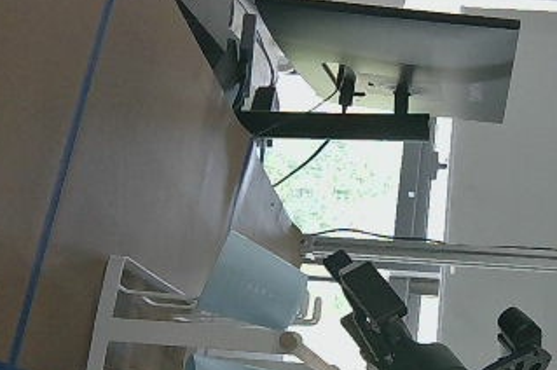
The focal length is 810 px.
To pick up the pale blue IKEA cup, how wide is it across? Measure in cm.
8.7cm

